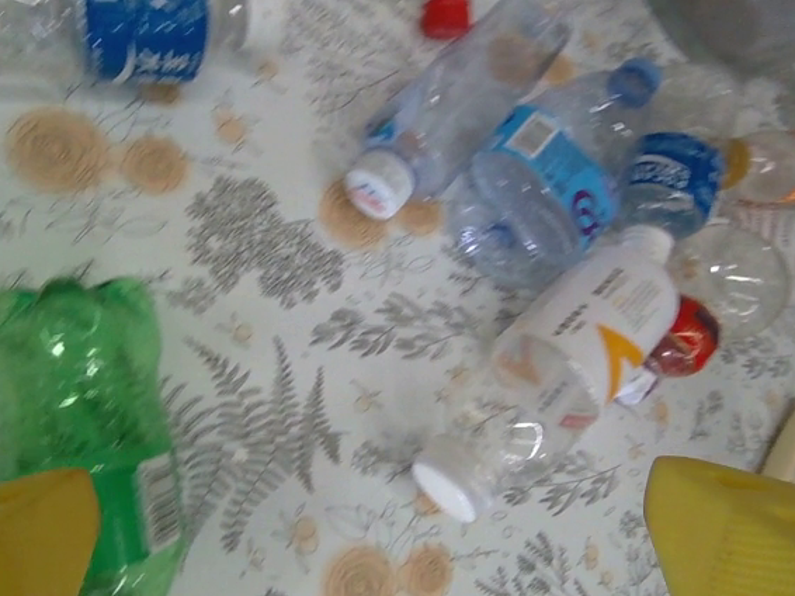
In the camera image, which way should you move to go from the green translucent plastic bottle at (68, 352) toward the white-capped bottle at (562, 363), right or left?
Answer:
right
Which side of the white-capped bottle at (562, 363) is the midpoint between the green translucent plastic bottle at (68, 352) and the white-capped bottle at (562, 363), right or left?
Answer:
left
